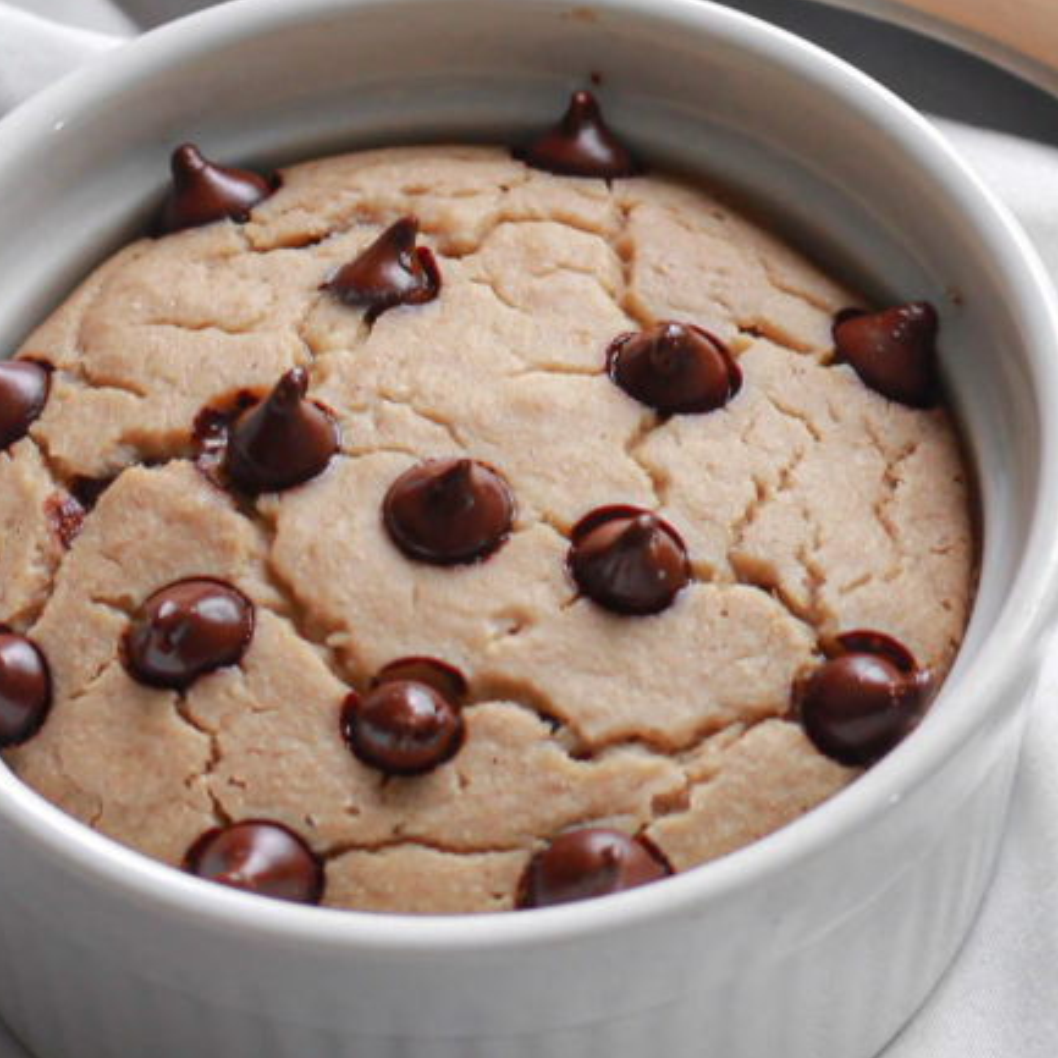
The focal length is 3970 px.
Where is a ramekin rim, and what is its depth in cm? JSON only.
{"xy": [445, 932], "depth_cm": 28.6}
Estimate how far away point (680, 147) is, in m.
0.346
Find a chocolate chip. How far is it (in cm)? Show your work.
Location: (590, 866)
Edge pixels: (519, 883), (660, 853)
Size in the image = √((660 − 519)² + (883 − 853)²) = 144 px
Physical size ≈ 1.1 cm
Distance = focal length × physical size / size in the image = 3970 × 1.1 / 144 = 30.3 cm
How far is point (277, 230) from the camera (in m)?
0.337
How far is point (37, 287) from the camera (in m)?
0.336
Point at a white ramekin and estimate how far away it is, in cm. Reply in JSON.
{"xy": [519, 988], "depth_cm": 29.0}
